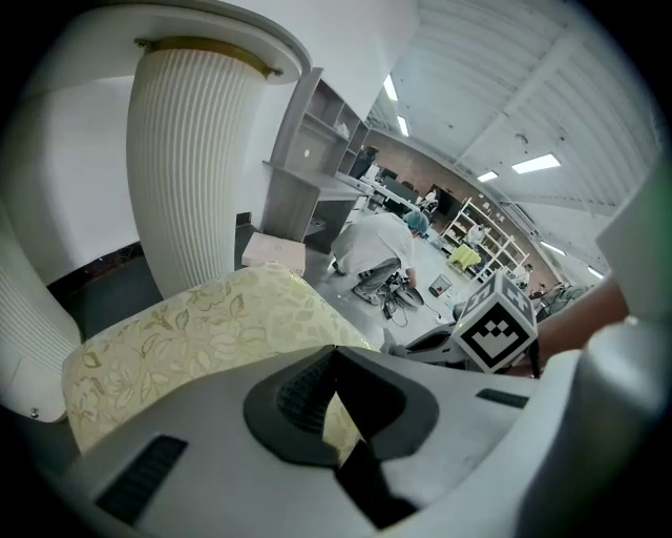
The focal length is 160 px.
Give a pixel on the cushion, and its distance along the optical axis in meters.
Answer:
(210, 331), 0.128 meters

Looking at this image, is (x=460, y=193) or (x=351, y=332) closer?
(x=351, y=332)

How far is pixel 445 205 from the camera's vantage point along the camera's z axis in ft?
14.138

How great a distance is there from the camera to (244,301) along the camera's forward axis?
0.557 feet

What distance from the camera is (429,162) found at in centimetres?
412.5

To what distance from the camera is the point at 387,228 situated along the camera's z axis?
1.129 metres

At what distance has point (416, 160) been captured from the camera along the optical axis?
425.7 centimetres

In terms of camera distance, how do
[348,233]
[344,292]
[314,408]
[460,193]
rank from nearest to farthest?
[314,408] → [348,233] → [344,292] → [460,193]

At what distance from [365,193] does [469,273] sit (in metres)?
4.757

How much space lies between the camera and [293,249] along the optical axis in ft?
3.002

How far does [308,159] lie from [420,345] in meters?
1.352

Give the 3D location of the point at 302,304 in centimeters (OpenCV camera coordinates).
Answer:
(-4.3, 4.6, 20.5)

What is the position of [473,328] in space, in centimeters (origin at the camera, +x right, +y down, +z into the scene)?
(12.9, 5.5, 11.6)

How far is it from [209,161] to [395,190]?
381.1 centimetres

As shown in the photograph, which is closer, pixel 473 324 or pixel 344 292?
pixel 473 324

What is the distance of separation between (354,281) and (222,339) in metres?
1.461

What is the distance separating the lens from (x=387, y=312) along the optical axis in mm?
1367

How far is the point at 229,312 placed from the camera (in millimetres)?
152
